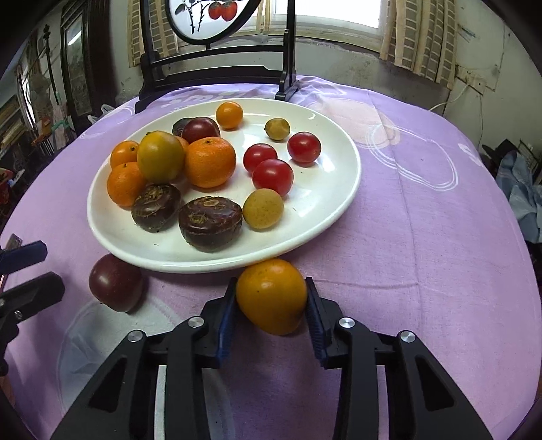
### If a person carried the orange fruit at (271, 289) to the cloth at (428, 254), would they be moving it farther from the camera or closer to the camera?
farther

### Relative to the photo, should the orange fruit at (271, 289) be pushed down or up so it arrives at the plate at (324, 188)?
up

### Seen in the photo, is the cloth at (428, 254) positioned left or right of the glossy red cherry tomato at (273, 174)?
right

### Does sliding the glossy red cherry tomato at (273, 174) across to the orange fruit at (271, 289) bring it closer to the camera or take it farther from the camera?
closer

### With the orange fruit at (271, 289) as the destination, does the plate at (324, 188) travel closer to the camera or farther from the camera?
closer

### Is the orange fruit at (271, 289) under 0.6 inches wide?
no

### Taking the cloth at (428, 254) as the fixed target, in which direction, right or left, must the orange fruit at (271, 289) travel within the frame?
right

